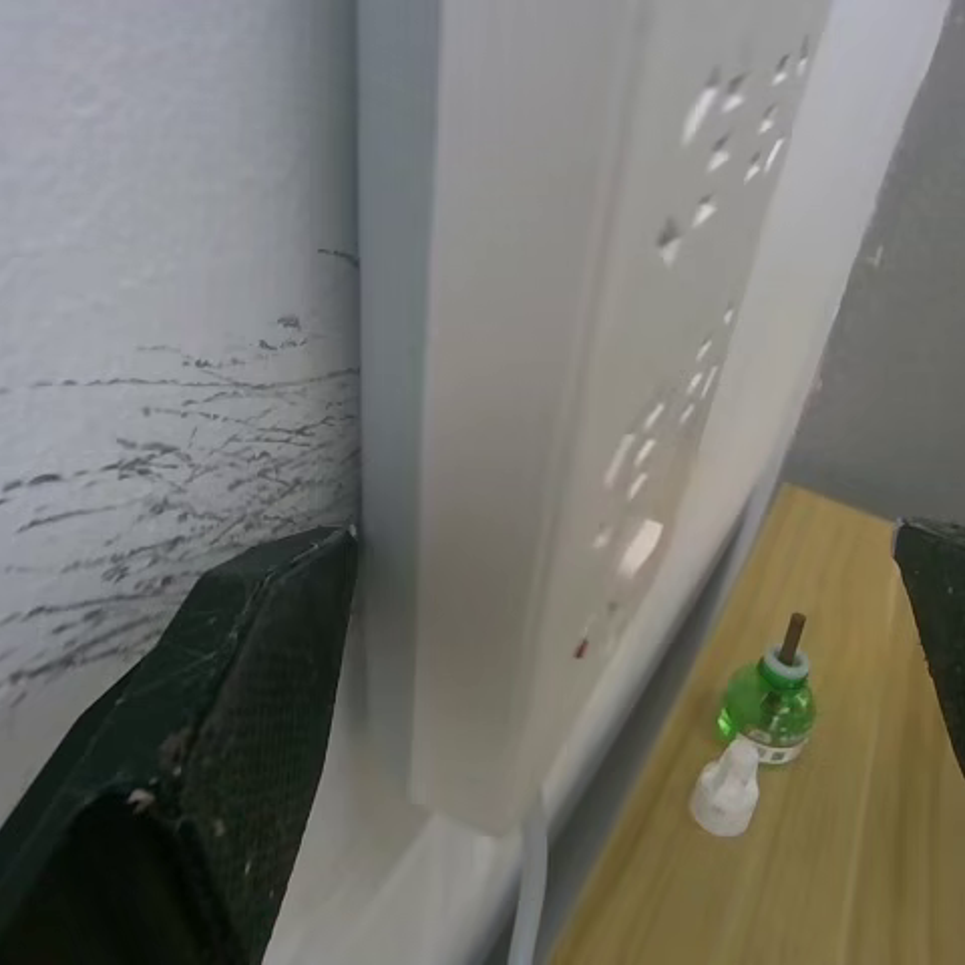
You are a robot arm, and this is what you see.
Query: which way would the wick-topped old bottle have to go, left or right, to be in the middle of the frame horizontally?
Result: left
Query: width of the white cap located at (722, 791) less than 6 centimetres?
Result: yes
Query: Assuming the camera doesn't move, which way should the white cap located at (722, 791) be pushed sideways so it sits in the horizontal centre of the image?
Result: left
